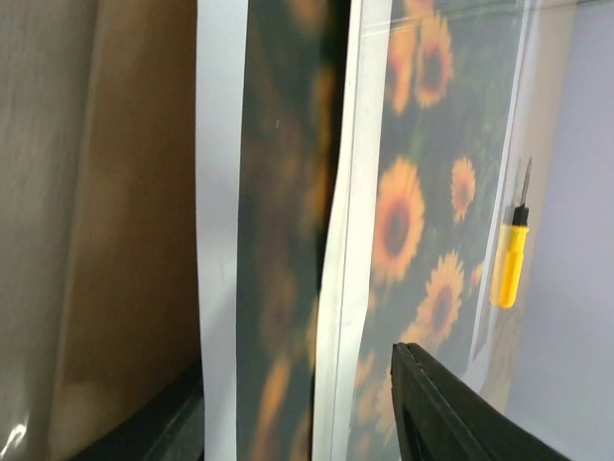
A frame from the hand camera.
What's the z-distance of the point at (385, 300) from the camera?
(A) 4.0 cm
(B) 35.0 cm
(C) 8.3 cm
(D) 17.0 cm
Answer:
D
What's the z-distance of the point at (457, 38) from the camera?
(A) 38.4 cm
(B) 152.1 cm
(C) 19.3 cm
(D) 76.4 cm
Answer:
C
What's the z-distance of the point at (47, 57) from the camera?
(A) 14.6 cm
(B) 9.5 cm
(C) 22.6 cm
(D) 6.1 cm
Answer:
D
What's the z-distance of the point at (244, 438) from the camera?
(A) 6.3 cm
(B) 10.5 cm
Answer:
B
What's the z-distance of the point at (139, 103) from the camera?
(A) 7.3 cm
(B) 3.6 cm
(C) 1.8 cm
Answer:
A
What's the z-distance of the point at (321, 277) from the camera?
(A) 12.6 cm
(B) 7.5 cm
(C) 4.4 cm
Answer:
A
